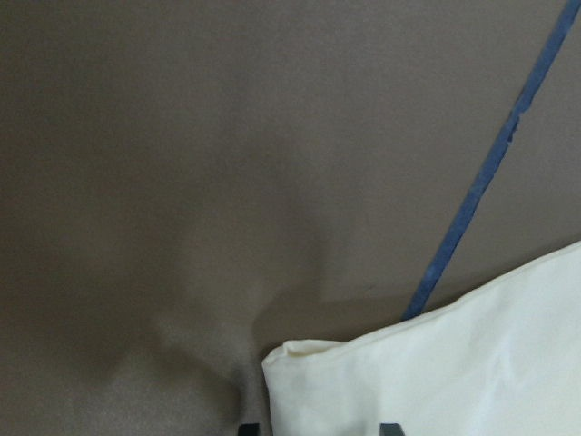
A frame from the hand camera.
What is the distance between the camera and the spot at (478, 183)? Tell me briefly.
About 191mm.
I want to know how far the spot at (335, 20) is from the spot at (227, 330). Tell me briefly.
Looks like 114mm.
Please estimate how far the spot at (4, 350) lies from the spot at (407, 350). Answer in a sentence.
It comes to 148mm.
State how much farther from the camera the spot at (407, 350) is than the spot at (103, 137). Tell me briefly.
Around 62mm, I think.
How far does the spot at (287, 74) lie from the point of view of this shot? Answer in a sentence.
I'd estimate 141mm.
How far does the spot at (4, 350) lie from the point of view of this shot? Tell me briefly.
Around 120mm.
